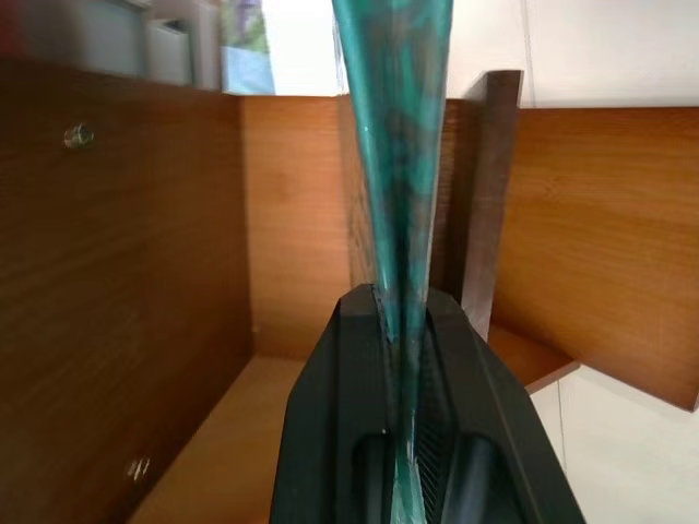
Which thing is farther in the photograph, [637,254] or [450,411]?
[637,254]

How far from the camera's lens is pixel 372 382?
6.4 cm

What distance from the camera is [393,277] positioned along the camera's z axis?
7.2 centimetres

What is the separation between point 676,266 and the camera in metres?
0.211

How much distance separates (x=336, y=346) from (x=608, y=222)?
22.3cm

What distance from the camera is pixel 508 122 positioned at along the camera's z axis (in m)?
0.143

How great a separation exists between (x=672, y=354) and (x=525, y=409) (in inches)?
8.40

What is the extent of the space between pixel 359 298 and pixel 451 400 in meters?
0.026

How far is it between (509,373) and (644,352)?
21.6 cm

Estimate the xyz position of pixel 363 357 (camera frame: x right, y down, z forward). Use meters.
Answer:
(0.002, 0.015, 0.067)

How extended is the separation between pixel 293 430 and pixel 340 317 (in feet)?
0.069

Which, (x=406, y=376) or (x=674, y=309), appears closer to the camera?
(x=406, y=376)

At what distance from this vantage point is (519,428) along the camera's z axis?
0.202 ft

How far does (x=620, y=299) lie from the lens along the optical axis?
23.7cm

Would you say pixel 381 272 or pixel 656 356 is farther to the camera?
pixel 656 356

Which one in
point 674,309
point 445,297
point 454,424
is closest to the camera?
point 454,424

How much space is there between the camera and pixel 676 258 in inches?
8.29

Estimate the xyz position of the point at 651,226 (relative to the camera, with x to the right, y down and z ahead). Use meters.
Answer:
(0.156, -0.019, 0.217)

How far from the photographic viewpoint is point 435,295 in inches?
3.20

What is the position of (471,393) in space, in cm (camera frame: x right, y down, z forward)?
(1.8, 1.9, 6.3)

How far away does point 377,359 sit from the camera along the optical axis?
2.62 inches

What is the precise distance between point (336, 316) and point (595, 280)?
225 millimetres

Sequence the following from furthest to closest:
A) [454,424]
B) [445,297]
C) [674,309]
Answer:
[674,309], [445,297], [454,424]
